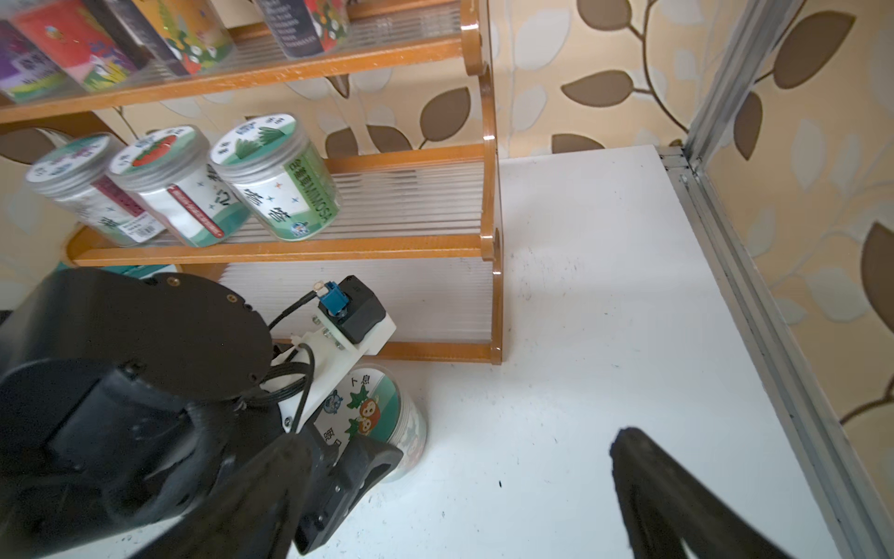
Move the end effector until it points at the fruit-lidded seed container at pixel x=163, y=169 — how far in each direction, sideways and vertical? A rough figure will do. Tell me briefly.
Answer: Just 10 in to the left and 2 in up.
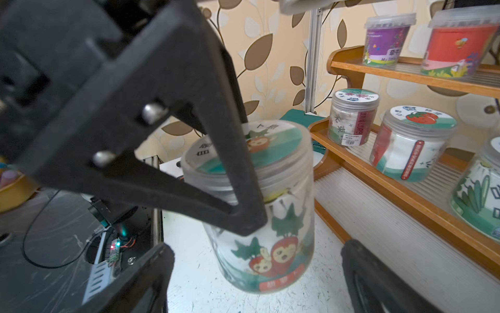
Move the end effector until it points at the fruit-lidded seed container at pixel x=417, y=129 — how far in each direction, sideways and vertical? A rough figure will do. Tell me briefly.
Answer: Just 8 in to the right and 0 in up.
